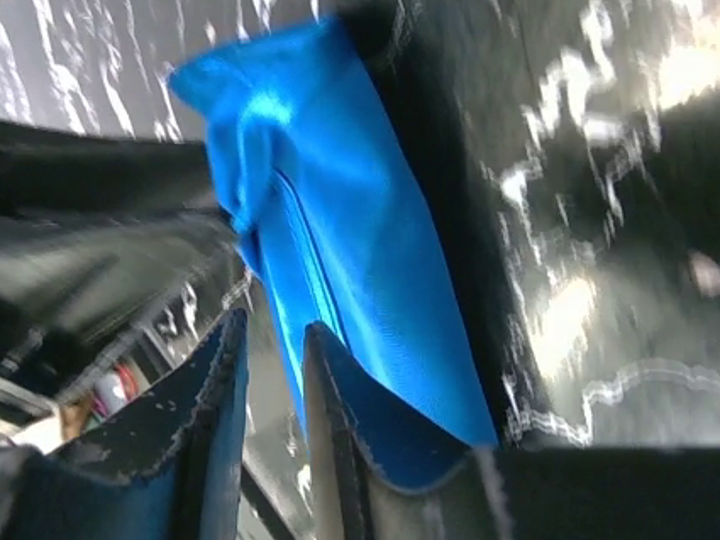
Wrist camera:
Q: For the blue case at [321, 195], what's the left/right correction for the gripper? Report lengths in centimeters. Answer in JSON. Use signs: + is right.
A: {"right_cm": 1.2}
Q: If the end effector travels 0.97 centimetres straight along where it's pointed, does it stop short of the blue case? Answer in JSON.
A: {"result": true}
